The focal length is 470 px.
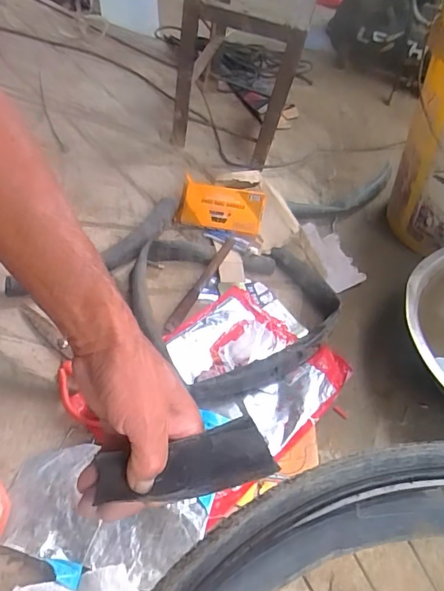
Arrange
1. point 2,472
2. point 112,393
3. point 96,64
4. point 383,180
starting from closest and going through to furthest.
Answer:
point 112,393 → point 2,472 → point 383,180 → point 96,64

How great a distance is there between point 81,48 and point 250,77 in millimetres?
438

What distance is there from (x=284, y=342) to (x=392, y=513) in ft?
1.29

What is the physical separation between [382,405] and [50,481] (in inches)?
17.35

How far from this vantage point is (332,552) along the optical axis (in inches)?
12.04

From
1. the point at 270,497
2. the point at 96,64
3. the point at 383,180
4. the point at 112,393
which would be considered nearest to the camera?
the point at 112,393

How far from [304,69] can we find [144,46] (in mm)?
461

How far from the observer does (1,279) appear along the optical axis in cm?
64.7

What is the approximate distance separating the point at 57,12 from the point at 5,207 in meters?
1.18

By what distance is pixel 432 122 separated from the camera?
0.74 meters

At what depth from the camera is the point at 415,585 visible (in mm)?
482

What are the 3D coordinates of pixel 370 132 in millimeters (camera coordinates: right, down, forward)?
(409, -451, 1285)

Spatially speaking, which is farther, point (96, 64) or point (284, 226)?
point (96, 64)

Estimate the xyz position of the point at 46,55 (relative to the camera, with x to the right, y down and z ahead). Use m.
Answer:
(-0.412, -0.562, 1.094)

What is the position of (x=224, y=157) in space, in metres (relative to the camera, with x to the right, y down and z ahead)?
(0.006, -0.302, 1.019)

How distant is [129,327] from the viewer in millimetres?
327

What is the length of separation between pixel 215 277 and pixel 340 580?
0.44m

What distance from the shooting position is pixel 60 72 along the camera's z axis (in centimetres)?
105.3

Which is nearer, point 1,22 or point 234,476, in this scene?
point 234,476

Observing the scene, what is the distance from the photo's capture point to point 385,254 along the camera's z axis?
0.88 m

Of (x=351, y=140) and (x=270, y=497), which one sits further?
(x=351, y=140)

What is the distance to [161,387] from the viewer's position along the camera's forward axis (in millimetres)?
314

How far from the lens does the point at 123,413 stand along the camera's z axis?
30.2 centimetres
